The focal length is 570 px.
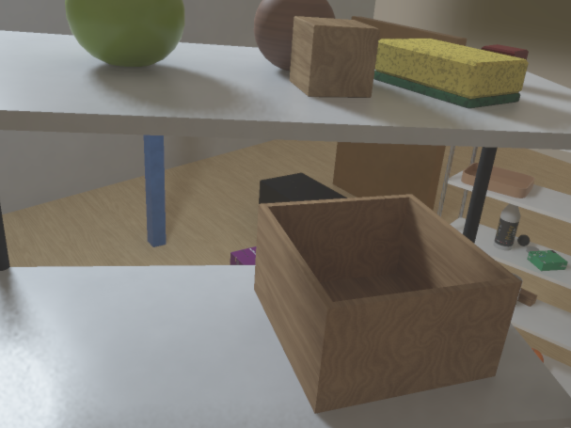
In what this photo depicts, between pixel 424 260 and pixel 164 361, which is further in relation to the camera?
pixel 424 260

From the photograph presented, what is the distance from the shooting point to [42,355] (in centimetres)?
44.2

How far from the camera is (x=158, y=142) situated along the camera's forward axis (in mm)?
2729

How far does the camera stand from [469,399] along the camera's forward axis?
424 mm

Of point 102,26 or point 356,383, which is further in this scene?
point 356,383

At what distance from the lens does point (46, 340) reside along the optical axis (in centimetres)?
45.8

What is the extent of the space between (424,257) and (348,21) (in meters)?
0.252

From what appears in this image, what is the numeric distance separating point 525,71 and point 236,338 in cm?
30.1

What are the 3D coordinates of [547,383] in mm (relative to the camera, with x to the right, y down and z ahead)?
(211, 137, 445)

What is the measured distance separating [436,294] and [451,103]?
13.2cm

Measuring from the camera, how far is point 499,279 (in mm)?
412

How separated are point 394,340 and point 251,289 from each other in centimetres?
18.5

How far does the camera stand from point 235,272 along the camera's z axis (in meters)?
0.570

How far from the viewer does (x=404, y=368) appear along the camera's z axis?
41.1 centimetres

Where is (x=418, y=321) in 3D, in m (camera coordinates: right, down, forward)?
(0.094, 0.076, 0.395)

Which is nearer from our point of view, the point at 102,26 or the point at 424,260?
the point at 102,26

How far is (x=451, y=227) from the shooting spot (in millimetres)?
490
